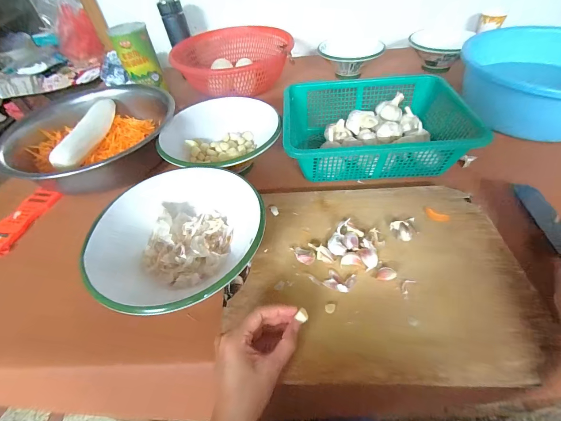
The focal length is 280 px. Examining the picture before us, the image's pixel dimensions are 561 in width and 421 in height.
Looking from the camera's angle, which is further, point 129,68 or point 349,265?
point 129,68

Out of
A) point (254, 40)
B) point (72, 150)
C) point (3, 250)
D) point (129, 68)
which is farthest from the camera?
point (254, 40)

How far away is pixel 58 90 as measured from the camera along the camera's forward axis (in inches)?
38.93

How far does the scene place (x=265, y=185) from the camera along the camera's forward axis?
1.961ft

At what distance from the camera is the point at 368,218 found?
0.451 metres

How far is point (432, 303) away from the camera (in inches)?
13.70

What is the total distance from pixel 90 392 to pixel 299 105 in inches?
24.97

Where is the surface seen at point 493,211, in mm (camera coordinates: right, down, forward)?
(362, 2, 471)

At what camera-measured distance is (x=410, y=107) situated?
61.0 cm

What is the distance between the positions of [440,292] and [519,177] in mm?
852

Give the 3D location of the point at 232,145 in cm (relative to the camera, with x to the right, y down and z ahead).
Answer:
(-10.0, -13.5, 57.7)

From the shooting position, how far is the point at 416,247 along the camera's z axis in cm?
40.2

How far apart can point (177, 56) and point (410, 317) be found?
2.922ft

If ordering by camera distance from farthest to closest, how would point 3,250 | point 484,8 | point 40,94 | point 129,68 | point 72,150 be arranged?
1. point 484,8
2. point 40,94
3. point 129,68
4. point 72,150
5. point 3,250

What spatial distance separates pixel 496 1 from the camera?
3.924 ft

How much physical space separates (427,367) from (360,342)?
72 mm

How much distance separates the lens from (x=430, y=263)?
1.257ft

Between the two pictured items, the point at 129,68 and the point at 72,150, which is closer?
the point at 72,150

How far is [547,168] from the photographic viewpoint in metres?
0.861

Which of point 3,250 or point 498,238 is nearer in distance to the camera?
point 498,238

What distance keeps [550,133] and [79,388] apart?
3.266 ft

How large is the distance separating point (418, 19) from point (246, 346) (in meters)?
1.644

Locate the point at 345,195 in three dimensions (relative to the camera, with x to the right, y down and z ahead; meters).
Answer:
(0.114, -0.027, 0.490)
